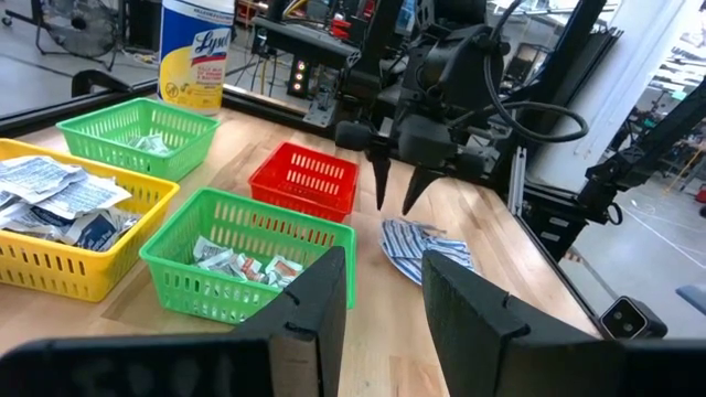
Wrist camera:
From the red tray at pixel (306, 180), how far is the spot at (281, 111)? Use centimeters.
Approximately 32 centimeters.

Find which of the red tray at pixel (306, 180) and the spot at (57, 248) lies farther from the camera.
It's the red tray at pixel (306, 180).

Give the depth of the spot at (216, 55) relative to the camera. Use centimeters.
62 centimeters.

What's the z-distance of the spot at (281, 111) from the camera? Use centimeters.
The camera is 77 centimeters from the spot at (281, 111).

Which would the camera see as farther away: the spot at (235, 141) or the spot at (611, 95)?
The spot at (611, 95) sits farther back.

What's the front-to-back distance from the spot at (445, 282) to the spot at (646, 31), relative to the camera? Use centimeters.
Around 245 centimeters deeper.

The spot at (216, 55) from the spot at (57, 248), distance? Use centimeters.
Best guess: 48 centimeters.

